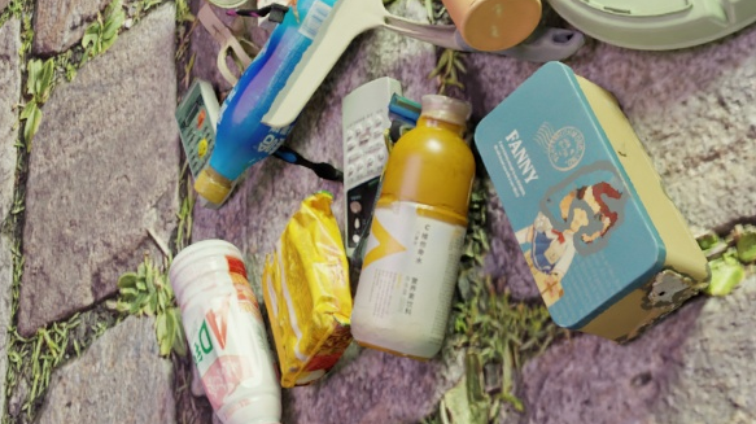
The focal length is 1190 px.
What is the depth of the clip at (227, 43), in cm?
115.4
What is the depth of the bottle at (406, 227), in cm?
86.4
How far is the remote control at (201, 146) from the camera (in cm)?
115.5
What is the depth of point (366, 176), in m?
0.95
